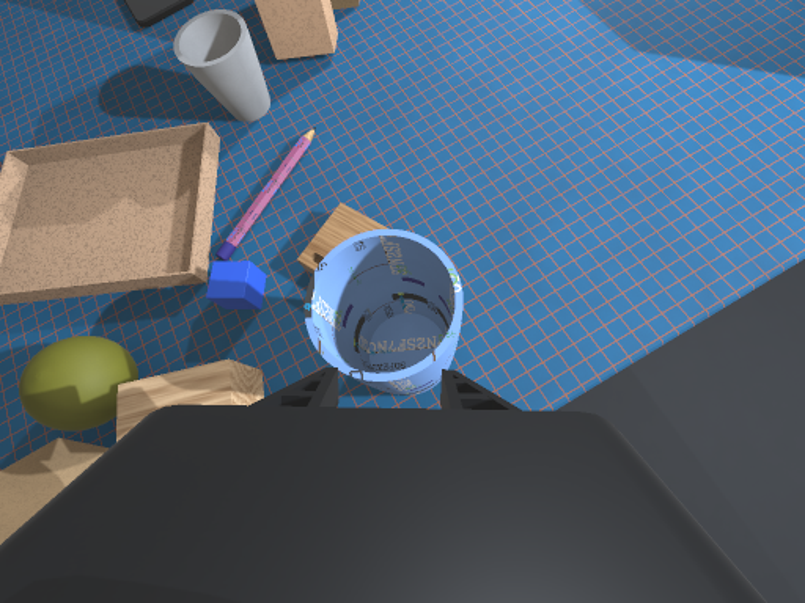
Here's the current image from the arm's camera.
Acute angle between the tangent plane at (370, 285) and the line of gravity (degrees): 2 deg
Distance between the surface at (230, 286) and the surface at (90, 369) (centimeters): 10.3 cm
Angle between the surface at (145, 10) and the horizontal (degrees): 1 deg
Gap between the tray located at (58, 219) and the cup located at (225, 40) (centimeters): 2.2 cm
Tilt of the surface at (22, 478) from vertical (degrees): 33 deg
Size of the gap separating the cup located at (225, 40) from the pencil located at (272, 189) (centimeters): 5.4 cm
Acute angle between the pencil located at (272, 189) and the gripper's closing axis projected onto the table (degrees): 61 deg
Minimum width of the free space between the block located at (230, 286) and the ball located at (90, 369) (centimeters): 6.9 cm
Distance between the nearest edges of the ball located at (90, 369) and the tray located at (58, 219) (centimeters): 5.0 cm
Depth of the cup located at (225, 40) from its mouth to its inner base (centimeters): 6.7 cm
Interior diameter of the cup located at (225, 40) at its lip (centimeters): 5.4 cm
